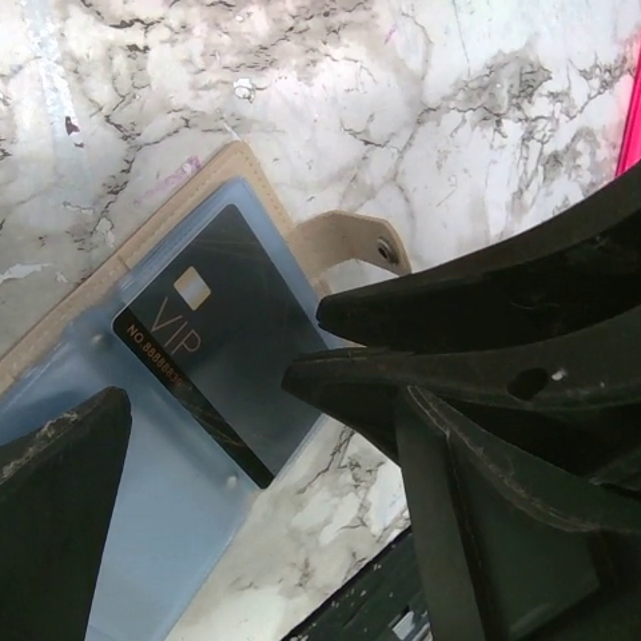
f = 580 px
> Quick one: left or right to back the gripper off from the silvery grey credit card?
right
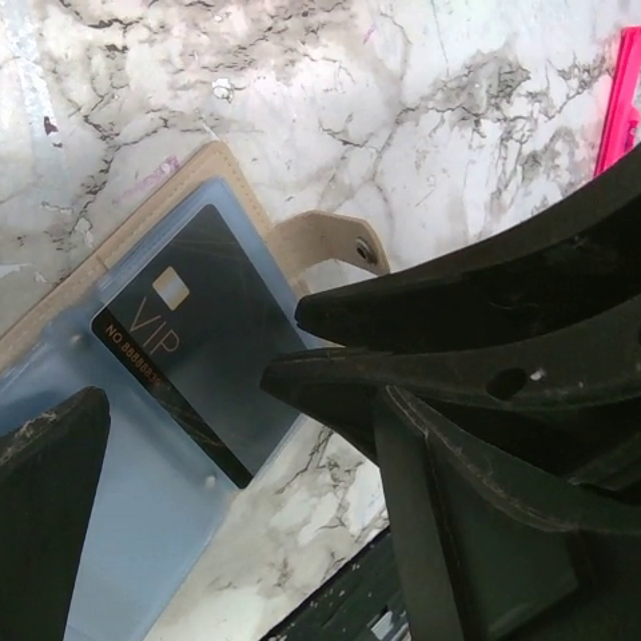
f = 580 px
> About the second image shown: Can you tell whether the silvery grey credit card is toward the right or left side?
left
